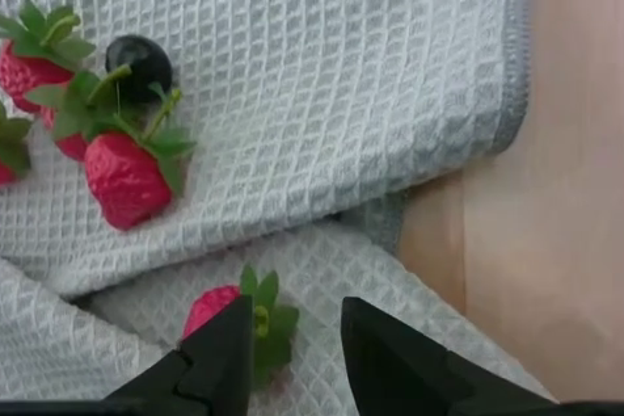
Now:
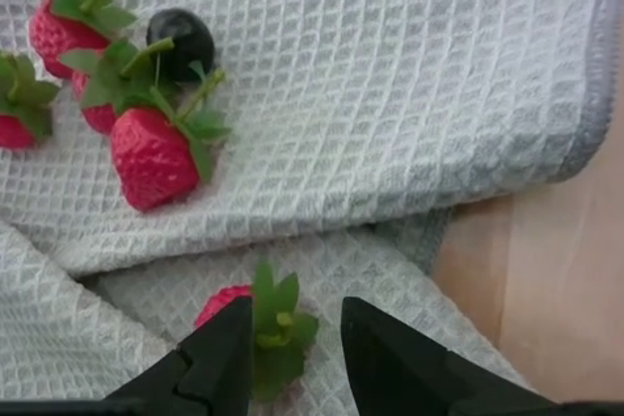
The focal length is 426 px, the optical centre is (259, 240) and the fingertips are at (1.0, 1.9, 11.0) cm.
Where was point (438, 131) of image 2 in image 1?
[381, 122]
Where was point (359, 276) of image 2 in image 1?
[330, 263]
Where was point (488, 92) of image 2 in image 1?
[422, 80]
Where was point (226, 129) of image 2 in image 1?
[191, 142]
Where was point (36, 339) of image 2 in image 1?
[40, 363]
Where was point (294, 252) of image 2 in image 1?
[268, 249]
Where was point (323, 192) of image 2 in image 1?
[284, 191]
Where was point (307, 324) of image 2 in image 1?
[287, 315]
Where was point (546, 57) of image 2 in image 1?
[469, 41]
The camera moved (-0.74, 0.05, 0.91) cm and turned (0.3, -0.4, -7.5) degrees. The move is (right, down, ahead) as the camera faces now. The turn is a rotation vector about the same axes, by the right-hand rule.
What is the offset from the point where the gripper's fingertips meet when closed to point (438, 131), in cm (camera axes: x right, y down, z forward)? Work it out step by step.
Same point in image 1: (381, 122)
Lens distortion: small
Corrected for the turn = (381, 122) rotated by (-0.3, 0.4, 7.5) degrees = (398, 141)
Shift in x = 398 - 438 = -40 px
Pixels from centre = 398 - 259 = 139 px
Depth = (focal length * move right - pixels from centre * move ahead) / shift = (426 * (-0.74) - 139 * 0.91) / (-40) = (-315.24 - 126.49) / (-40) = -441.73 / (-40) = 11.0 cm
Right of the camera = (x - centre x) * depth / focal length = (438 - 259) * 11.0 / 426 = 4.6 cm
Down from the camera = (y - centre y) * depth / focal length = (131 - 240) * 11.0 / 426 = -2.8 cm
Offset = (right, down, depth) - fingertips = (4.6, -2.8, 11.0) - (1.0, 1.9, 11.0) = (3.6, -4.7, 0.0) cm
If I closed now, would that point be between the fingertips? no
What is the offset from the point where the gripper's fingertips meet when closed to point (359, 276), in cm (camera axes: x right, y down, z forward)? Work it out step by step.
Same point in image 1: (330, 263)
Lens distortion: small
Corrected for the turn = (330, 263) rotated by (-0.3, 0.4, 7.5) degrees = (329, 275)
Shift in x = 329 - 359 = -30 px
Pixels from centre = 329 - 259 = 70 px
Depth = (focal length * move right - pixels from centre * move ahead) / shift = (426 * (-0.74) - 70 * 0.91) / (-30) = (-315.24 - 63.7) / (-30) = -378.94 / (-30) = 12.6 cm
Right of the camera = (x - centre x) * depth / focal length = (359 - 259) * 12.6 / 426 = 3.0 cm
Down from the camera = (y - centre y) * depth / focal length = (276 - 240) * 12.6 / 426 = 1.1 cm
Offset = (right, down, depth) - fingertips = (3.0, 1.1, 12.6) - (1.0, 1.9, 11.0) = (2.0, -0.8, 1.6) cm
If I closed now, would that point be between the fingertips? no
